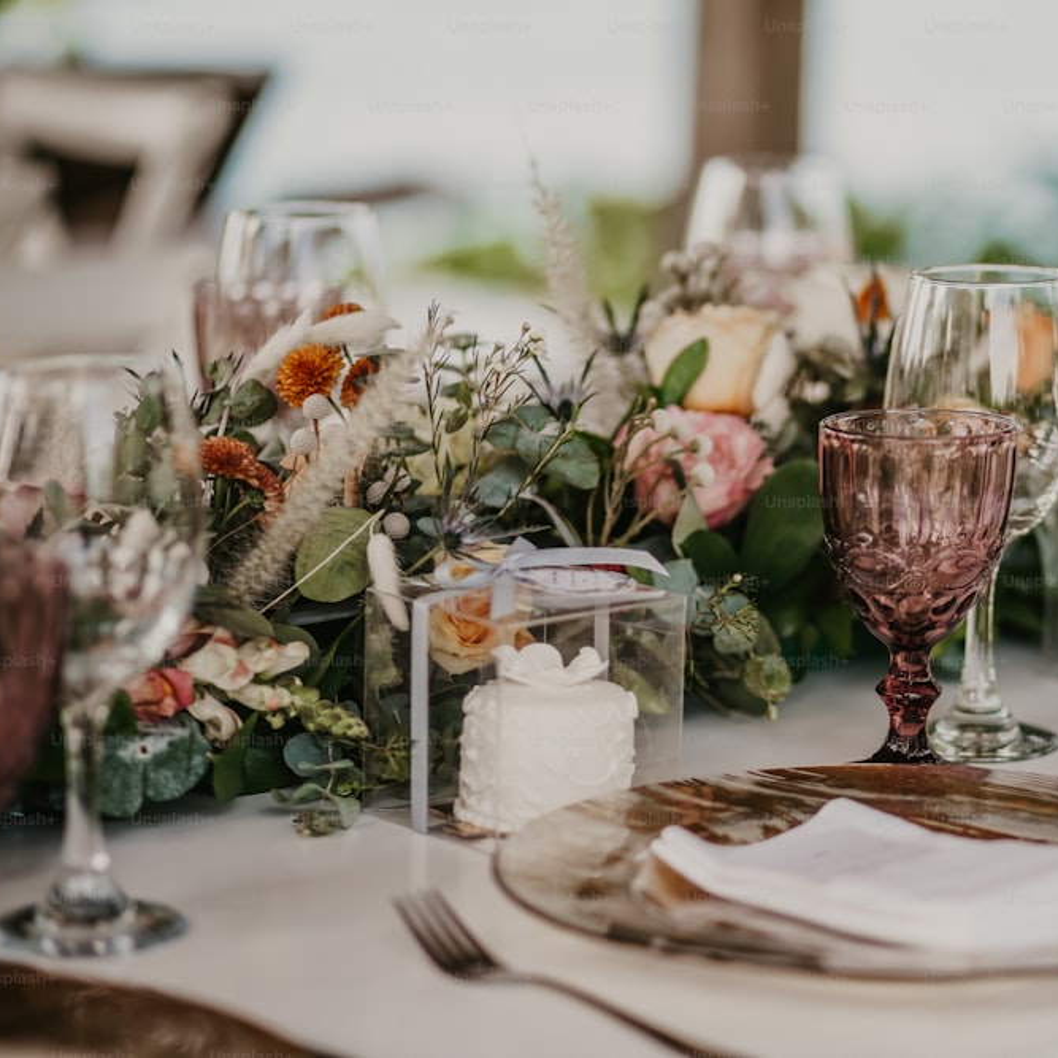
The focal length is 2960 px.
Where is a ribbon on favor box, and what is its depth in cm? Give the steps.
Position in the image: (546, 560)
Edge pixels: (440, 581), (654, 555)
Span in pixels = √((654 - 440)² + (581 - 555)²) = 216 px
Physical span ≈ 9.2 cm
Distance from the camera = focal length × physical span / span in pixels = 2960 × 9.2 / 216 = 126.1 cm
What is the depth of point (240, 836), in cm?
122.7
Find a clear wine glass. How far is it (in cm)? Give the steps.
Position in the image: (119, 584)
Edge pixels: (95, 360), (95, 950)
Span in pixels = 950 - 360 = 590 px
Physical span ≈ 21.4 cm
Distance from the camera = focal length × physical span / span in pixels = 2960 × 21.4 / 590 = 107.4 cm
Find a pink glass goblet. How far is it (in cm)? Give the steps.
Position in the image: (916, 540)
Edge pixels: (903, 762), (922, 410)
Span in pixels = √((922 - 903)² + (762 - 410)²) = 353 px
Physical span ≈ 15.0 cm
Distance from the camera = focal length × physical span / span in pixels = 2960 × 15.0 / 353 = 125.8 cm
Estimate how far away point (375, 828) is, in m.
1.240
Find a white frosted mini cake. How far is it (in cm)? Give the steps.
Position in the image: (541, 738)
Edge pixels: (456, 817), (606, 667)
Span in pixels = √((606 - 456)² + (817 - 667)²) = 212 px
Physical span ≈ 8.8 cm
Distance from the camera = focal length × physical span / span in pixels = 2960 × 8.8 / 212 = 122.9 cm
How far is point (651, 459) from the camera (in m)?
1.403
